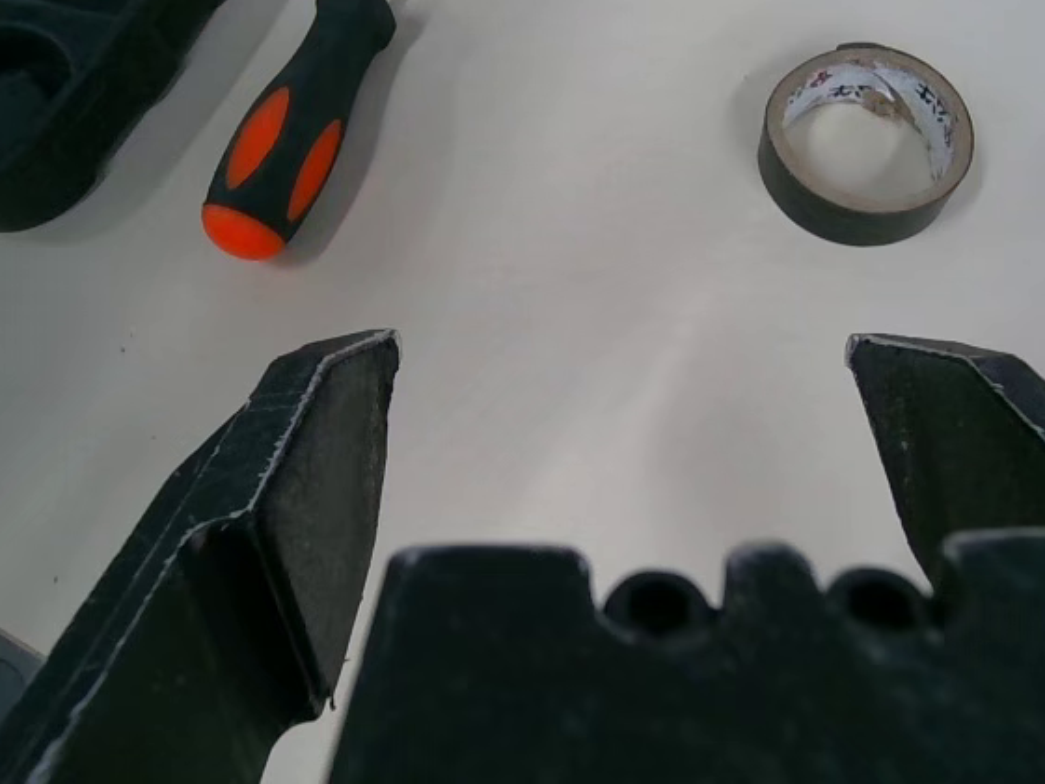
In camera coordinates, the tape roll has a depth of 19 centimetres.
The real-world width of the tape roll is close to 5 centimetres.
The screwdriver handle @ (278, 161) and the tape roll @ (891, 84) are 16 centimetres apart.
